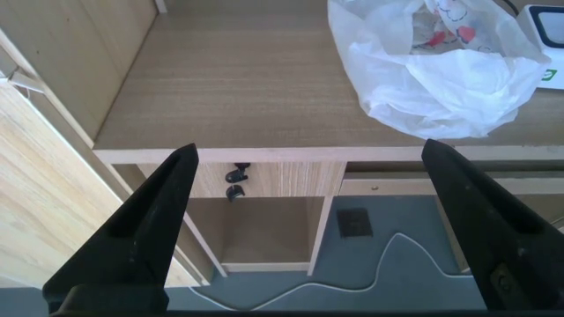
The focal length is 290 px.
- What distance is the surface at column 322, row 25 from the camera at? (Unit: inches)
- 19.7 in.
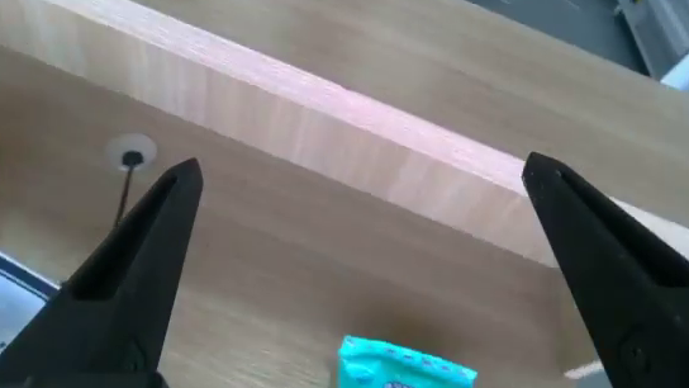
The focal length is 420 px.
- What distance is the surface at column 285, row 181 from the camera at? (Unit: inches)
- 22.5 in.
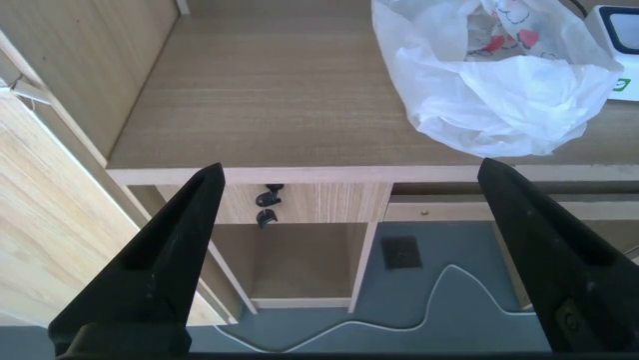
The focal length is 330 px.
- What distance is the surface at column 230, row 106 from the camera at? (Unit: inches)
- 15.6 in.
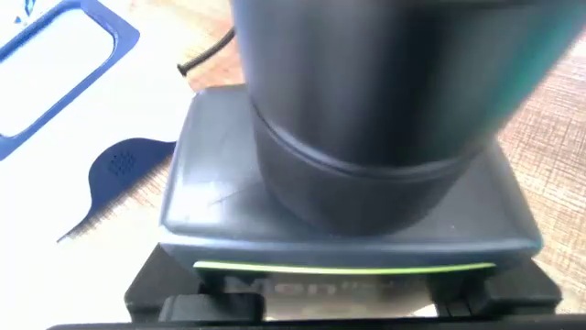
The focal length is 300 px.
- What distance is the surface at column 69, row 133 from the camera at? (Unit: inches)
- 5.5 in.
